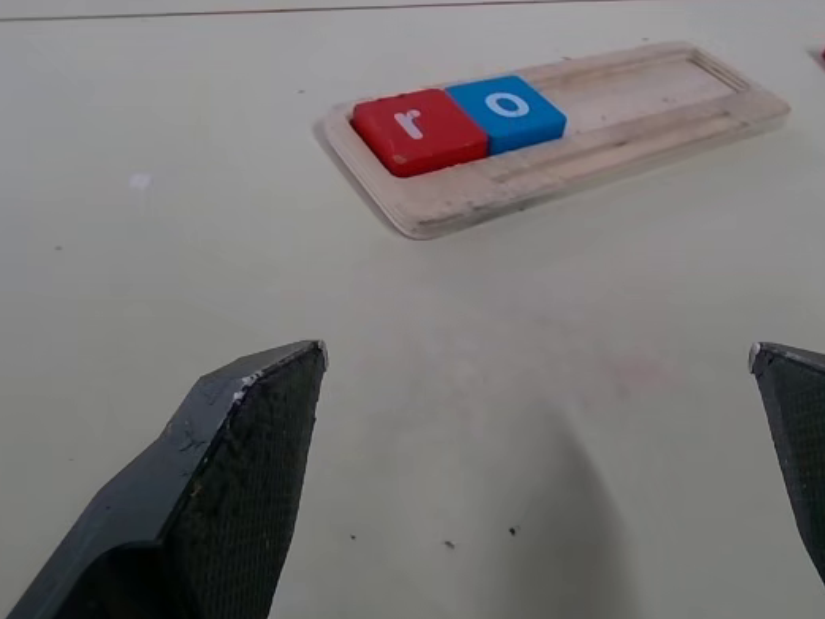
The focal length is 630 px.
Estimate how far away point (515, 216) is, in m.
0.180
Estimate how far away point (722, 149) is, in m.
0.222
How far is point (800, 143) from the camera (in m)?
0.234
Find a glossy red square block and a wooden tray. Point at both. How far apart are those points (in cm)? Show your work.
Glossy red square block: at (417, 133), depth ≈ 18.8 cm
Wooden tray: at (643, 106), depth ≈ 23.5 cm
Offset in the image plane ≈ 8.4 cm
Depth offset = 23.5 − 18.8 = 4.7 cm
Distance = √(offset in the image plane² + depth offset²) = √(8.4² + 4.7²) = 9.6 cm
